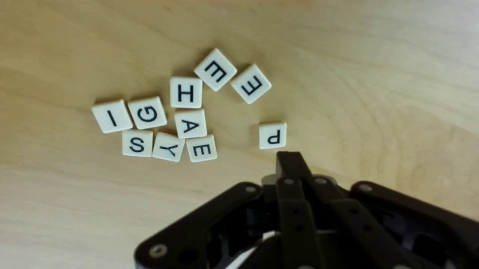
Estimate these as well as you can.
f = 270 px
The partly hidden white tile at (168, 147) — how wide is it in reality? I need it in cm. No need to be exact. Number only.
2
